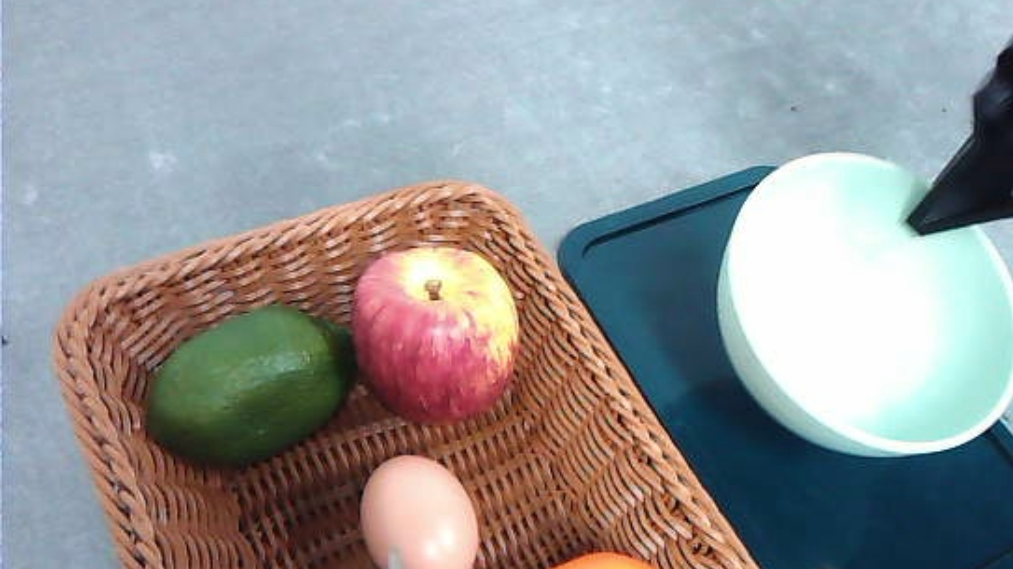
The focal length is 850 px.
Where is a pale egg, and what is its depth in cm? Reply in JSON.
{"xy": [420, 525], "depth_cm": 32.7}
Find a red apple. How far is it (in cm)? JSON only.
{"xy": [433, 334], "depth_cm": 33.9}
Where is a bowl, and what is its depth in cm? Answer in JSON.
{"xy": [868, 312], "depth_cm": 43.7}
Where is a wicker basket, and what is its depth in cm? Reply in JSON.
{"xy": [152, 545], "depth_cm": 29.6}
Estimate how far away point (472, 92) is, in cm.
52.8
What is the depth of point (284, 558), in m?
0.352
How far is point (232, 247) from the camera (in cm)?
36.5
